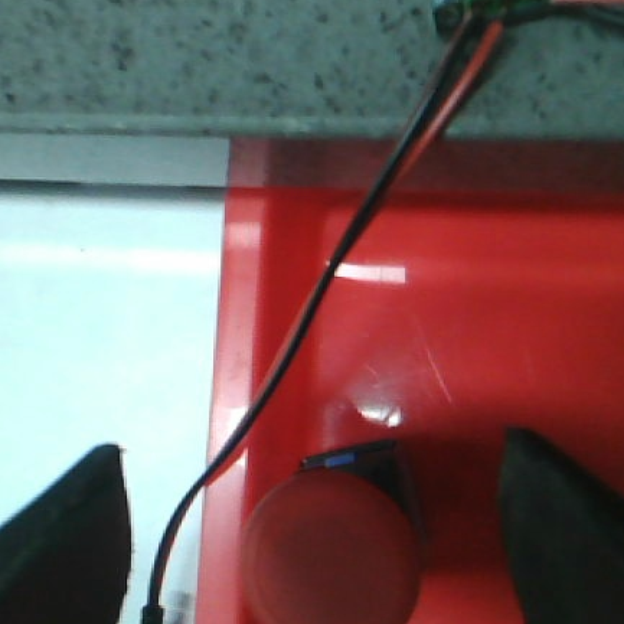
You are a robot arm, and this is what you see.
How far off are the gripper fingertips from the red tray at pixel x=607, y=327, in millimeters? 131 mm
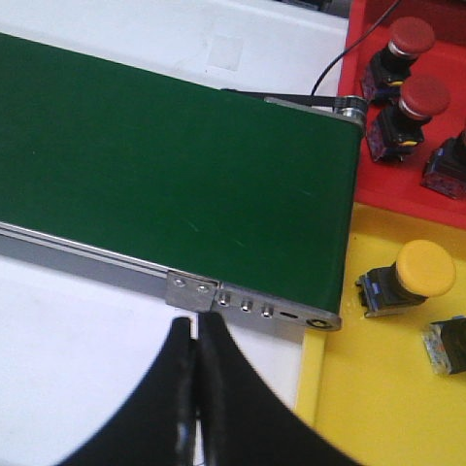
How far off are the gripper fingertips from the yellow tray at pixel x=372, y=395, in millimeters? 276 mm
